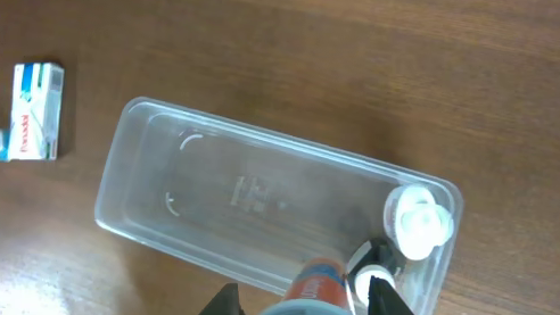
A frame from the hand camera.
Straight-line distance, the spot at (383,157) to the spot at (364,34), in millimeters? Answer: 143
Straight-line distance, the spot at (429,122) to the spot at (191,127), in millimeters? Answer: 276
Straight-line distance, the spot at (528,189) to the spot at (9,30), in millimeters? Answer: 689
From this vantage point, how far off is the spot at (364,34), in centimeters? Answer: 42.4
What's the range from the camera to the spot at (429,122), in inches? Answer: 15.7
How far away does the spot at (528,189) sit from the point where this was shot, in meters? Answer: 0.371
